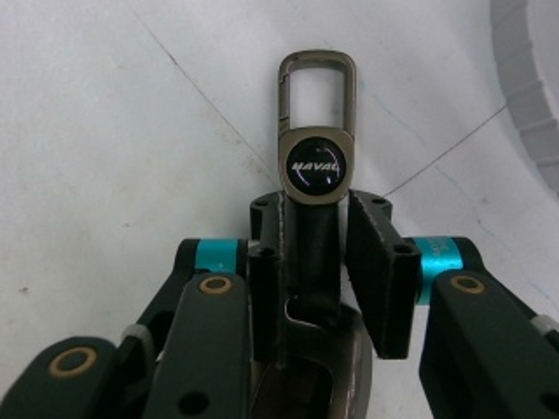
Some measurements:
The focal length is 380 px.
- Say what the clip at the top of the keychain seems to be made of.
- Grey metal
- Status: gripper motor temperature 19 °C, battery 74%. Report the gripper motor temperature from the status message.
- 19 °C
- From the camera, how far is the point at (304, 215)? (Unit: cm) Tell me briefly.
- 8.6 cm.
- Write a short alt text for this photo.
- A robotic gripper's jaws around a dark keychain with a metal clip on a white surface.
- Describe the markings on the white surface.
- Thin dark lines and faint blue scribbles
